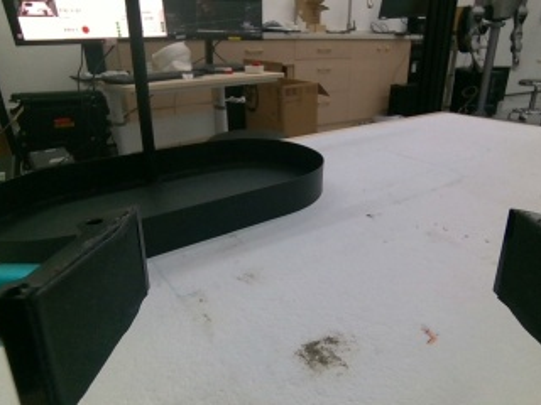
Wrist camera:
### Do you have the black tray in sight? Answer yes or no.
Yes.

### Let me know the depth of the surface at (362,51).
3.11 m.

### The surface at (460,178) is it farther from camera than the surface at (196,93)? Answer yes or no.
No.

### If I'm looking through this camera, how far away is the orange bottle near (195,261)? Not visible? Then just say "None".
None

